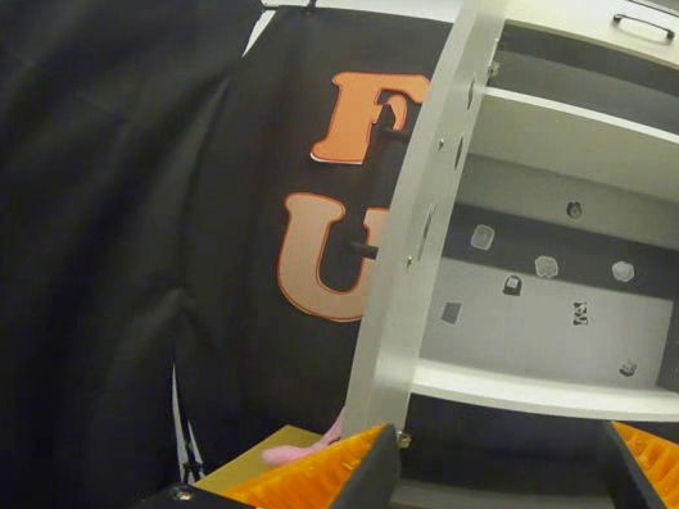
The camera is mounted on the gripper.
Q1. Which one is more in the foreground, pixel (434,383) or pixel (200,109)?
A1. Pixel (434,383)

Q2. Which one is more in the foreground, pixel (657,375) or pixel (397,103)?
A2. Pixel (657,375)

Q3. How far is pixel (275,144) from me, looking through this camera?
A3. 108.3 centimetres

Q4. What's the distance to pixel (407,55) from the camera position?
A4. 102.7 centimetres

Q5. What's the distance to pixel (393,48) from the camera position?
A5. 104.5 centimetres

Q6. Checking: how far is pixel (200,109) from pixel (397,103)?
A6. 53.8 centimetres

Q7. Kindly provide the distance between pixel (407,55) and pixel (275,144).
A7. 45.9 centimetres

